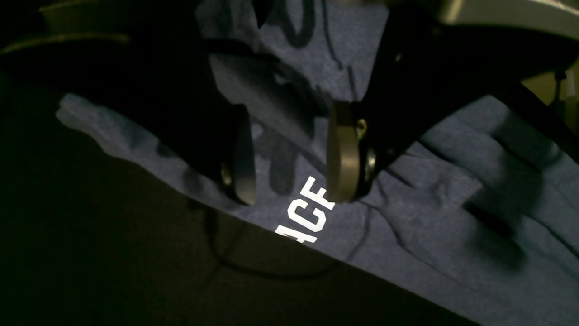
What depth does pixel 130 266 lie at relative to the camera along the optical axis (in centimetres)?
19.3

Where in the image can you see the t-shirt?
[430, 204]
